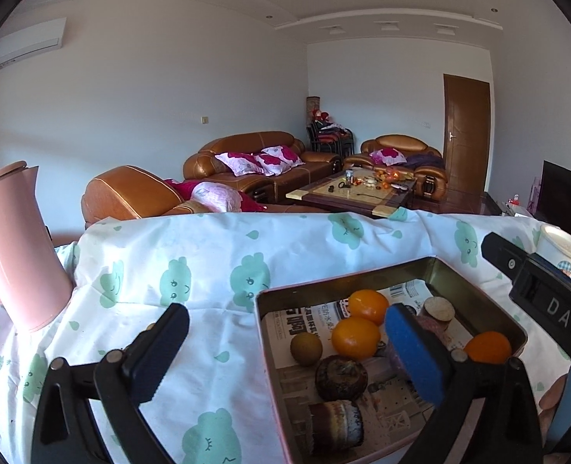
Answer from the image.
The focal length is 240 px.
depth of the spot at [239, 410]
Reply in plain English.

It's 0.13 metres away.

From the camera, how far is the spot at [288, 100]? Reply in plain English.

Roughly 3.69 metres from the viewpoint.

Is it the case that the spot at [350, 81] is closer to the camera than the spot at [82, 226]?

No.

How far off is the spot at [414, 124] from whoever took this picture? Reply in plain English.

Approximately 3.37 metres.

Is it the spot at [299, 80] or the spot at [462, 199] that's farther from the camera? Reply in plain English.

The more distant is the spot at [299, 80].

